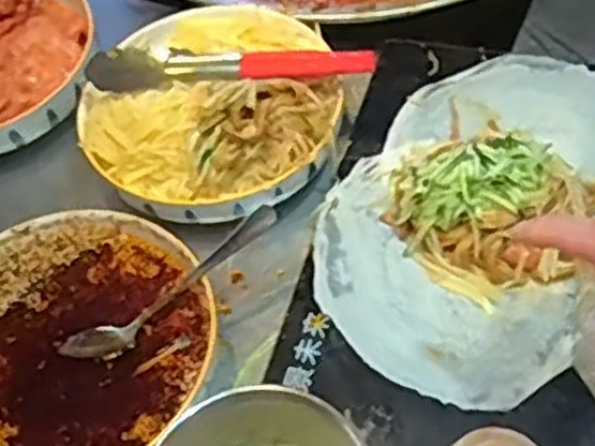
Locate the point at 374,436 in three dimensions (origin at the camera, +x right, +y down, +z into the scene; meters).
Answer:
(0.053, 0.147, 0.581)

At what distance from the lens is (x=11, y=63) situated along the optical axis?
0.793 m

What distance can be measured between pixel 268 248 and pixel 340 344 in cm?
11.8

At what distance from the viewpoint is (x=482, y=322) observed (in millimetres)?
618

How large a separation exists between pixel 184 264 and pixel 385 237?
160 mm

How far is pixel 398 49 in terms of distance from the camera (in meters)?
0.807

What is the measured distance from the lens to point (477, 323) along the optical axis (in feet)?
2.028

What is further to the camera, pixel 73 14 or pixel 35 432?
pixel 73 14

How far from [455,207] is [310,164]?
0.130m

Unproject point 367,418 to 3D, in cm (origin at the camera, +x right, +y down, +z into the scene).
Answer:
(4.8, 13.6, 58.7)

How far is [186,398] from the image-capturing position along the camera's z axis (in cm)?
58.9

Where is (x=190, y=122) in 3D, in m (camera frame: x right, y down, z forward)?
(-0.085, -0.080, 0.676)

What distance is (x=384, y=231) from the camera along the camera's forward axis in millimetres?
680

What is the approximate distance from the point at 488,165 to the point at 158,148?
26.0 centimetres

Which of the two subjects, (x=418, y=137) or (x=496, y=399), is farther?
(x=418, y=137)

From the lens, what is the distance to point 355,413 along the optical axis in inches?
23.15

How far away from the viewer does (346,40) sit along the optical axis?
83.6 centimetres

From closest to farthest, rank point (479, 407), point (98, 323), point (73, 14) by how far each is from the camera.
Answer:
point (479, 407) < point (98, 323) < point (73, 14)

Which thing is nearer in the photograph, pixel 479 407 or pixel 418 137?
pixel 479 407

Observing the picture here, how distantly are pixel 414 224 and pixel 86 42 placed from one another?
376 millimetres

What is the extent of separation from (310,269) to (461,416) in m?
0.168

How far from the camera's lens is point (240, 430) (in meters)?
0.589

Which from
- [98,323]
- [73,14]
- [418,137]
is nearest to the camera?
[98,323]
